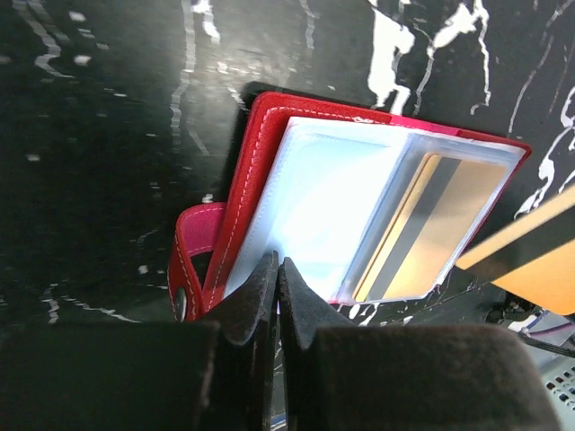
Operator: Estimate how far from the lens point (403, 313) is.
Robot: Its depth is about 25.0 cm.
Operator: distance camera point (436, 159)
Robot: 15.0 cm from the camera.
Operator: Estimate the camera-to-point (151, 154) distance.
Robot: 10.6 cm.
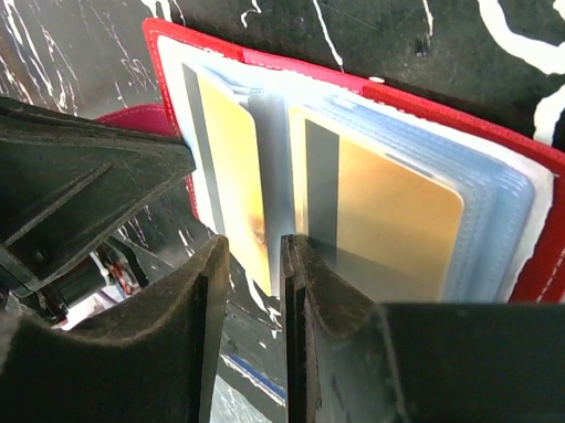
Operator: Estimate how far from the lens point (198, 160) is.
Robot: Its depth is about 18.2 cm.
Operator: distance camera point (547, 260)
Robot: 9.0 cm from the camera.
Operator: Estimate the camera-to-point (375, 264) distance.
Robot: 12.3 cm.
